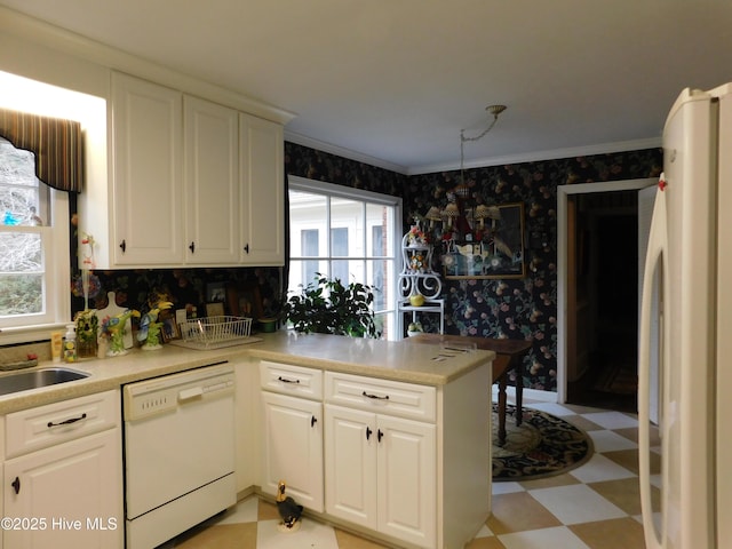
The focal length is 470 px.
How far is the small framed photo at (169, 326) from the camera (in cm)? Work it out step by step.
Opposite edges: (168, 310), (171, 340)
Real size ≈ 19.1 cm
Apparent size = √((171 - 168)² + (340 - 310)²) = 30 px
Distance = focal length · real size / apparent size = 470 · 19.1 / 30 = 299.2 cm
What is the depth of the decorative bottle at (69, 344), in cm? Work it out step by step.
Opposite edges: (70, 322), (70, 362)
Real size ≈ 20.2 cm
Apparent size = 362 - 322 = 40 px
Distance = focal length · real size / apparent size = 470 · 20.2 / 40 = 237.3 cm
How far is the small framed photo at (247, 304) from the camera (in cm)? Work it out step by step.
Opposite edges: (255, 285), (255, 320)
Real size ≈ 25.9 cm
Apparent size = 320 - 285 = 35 px
Distance = focal length · real size / apparent size = 470 · 25.9 / 35 = 347.8 cm
